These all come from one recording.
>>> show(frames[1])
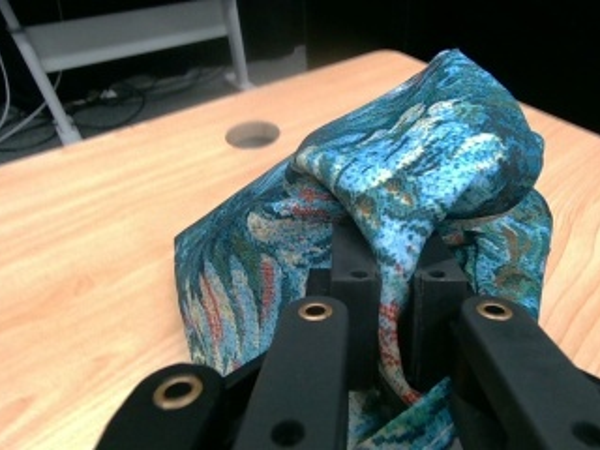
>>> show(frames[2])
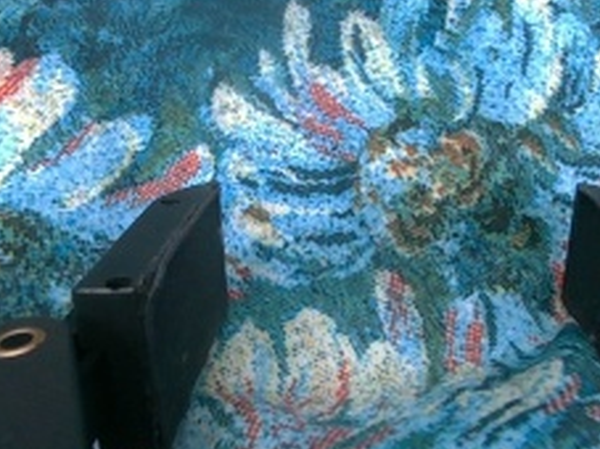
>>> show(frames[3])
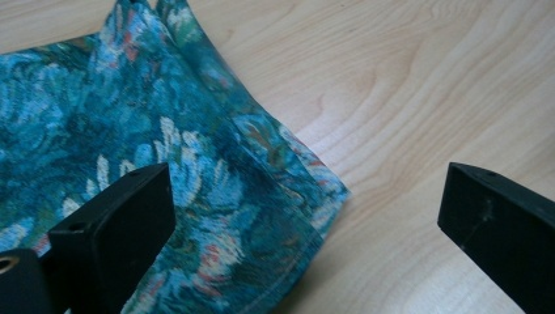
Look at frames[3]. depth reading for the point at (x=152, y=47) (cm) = 15.7
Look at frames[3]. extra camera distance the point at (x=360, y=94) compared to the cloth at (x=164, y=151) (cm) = 4.7
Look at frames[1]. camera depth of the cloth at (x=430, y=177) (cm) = 8.8
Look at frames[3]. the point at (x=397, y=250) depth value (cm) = 14.8
